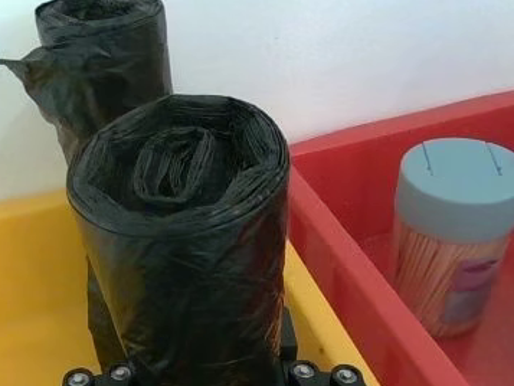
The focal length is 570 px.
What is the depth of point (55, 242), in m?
0.288
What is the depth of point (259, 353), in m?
0.135
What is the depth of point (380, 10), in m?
0.260
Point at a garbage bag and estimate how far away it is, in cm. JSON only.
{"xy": [177, 189], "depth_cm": 12.2}
